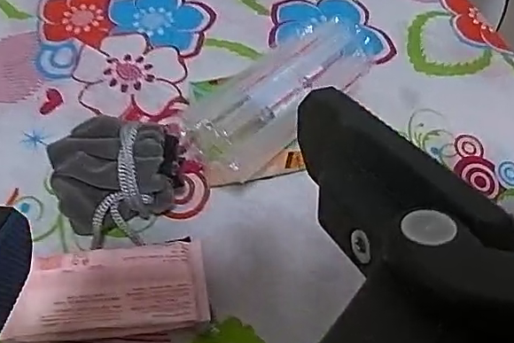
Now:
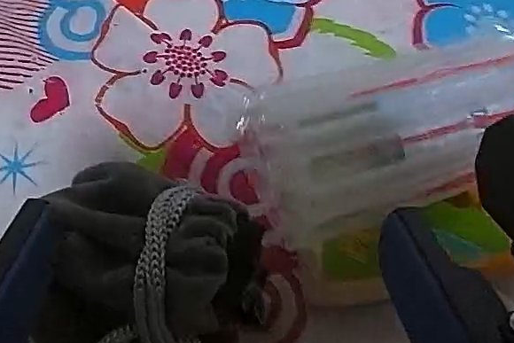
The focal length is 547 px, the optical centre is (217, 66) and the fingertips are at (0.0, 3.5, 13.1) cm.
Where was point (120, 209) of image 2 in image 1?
[103, 136]
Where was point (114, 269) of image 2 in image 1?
[105, 165]
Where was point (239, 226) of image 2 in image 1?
[168, 138]
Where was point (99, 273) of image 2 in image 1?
[97, 168]
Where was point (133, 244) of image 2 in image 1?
[113, 151]
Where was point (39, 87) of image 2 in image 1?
[43, 95]
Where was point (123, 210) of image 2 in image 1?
[105, 136]
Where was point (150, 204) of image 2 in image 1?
[120, 129]
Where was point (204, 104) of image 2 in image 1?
[142, 93]
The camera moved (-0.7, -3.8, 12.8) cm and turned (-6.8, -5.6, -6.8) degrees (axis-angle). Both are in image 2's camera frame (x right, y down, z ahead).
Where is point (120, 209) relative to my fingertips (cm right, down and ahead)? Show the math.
Match in image 1: (103, 136)
Lens distortion: small
Without the rotation = (103, 136) rotated by (6.8, 5.6, 6.8) degrees = (155, 60)
Disparity in y = 60 − 209 = -149 px
Pixels from centre = 60 − 66 = -6 px
Depth = (focal length × move down − pixels from centre × move ahead) ÷ disparity = (547 × (-3.8) − (-6) × 12.8) ÷ (-149) = (-2078.6 − (-76.8)) ÷ (-149) = -2001.8 ÷ (-149) = 13.4 cm
Right of the camera ≈ -2.5 cm
Down from the camera ≈ 3.6 cm
From the fingertips = (right, down, depth) − fingertips = (-2.5, 3.6, 13.4) − (0.0, 3.5, 13.1) = (-2.5, 0.1, 0.3) cm
Between the fingers? maybe
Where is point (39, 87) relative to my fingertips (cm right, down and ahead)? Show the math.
Match in image 1: (43, 95)
Lens distortion: small
Without the rotation = (43, 95) rotated by (6.8, 5.6, 6.8) degrees = (101, 13)
Disparity in y = 13 − 87 = -74 px
Pixels from centre = 13 − 66 = -53 px
Depth = (focal length × move down − pixels from centre × move ahead) ÷ disparity = (547 × (-3.8) − (-53) × 12.8) ÷ (-74) = (-2078.6 − (-678.4)) ÷ (-74) = -1400.2 ÷ (-74) = 18.9 cm
Right of the camera ≈ -6.4 cm
Down from the camera ≈ 0.7 cm
From the fingertips = (right, down, depth) − fingertips = (-6.4, 0.7, 18.9) − (0.0, 3.5, 13.1) = (-6.4, -2.8, 5.8) cm
Between the fingers? no
